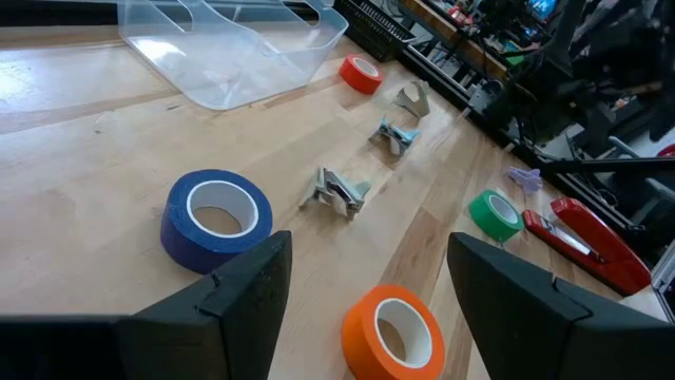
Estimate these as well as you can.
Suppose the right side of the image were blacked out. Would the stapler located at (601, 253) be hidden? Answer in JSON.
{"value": "yes"}
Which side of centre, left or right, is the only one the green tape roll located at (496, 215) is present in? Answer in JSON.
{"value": "right"}
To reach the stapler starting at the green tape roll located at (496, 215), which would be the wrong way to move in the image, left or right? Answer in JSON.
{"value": "left"}
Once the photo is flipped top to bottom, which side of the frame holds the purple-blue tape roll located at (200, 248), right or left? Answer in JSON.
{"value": "left"}
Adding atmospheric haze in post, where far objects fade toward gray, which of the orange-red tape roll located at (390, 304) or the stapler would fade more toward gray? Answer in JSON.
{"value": "the stapler"}
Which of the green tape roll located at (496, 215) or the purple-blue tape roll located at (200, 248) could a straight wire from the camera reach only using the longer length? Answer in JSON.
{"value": "the green tape roll"}
